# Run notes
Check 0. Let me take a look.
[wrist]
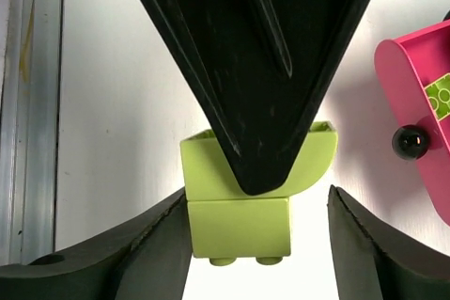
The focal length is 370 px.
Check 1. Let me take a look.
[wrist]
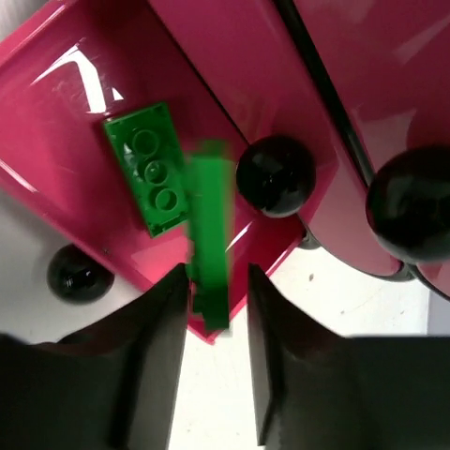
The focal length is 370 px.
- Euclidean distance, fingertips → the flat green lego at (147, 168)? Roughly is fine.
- 7 centimetres
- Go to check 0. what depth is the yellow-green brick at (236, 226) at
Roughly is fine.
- 12 centimetres
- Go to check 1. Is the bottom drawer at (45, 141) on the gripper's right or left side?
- Left
